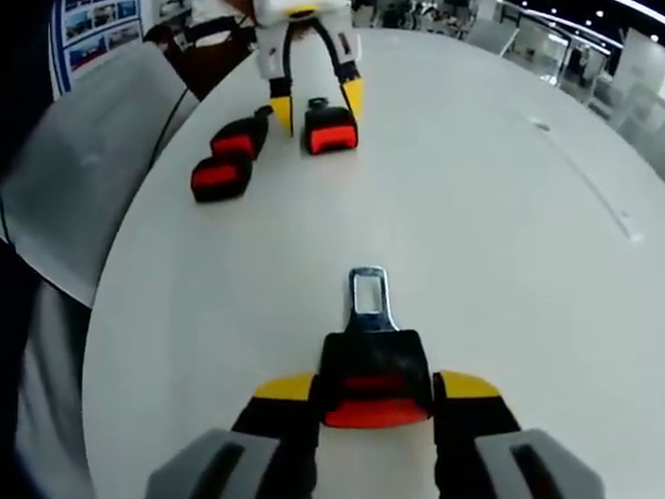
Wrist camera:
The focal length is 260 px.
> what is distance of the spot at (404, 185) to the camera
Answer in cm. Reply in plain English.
From the viewpoint of this photo, the spot at (404, 185) is 21.4 cm away.
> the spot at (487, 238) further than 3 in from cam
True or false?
true
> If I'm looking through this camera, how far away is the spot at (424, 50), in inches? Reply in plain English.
The distance between the lens and the spot at (424, 50) is 26.3 in.
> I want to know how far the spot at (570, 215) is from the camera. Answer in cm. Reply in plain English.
The spot at (570, 215) lies at roughly 18.5 cm from the camera.
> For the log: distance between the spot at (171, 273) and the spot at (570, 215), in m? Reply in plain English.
Measured point to point, the spot at (171, 273) and the spot at (570, 215) are 0.369 m apart.
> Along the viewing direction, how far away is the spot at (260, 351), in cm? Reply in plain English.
The camera is separated from the spot at (260, 351) by 14.0 cm.
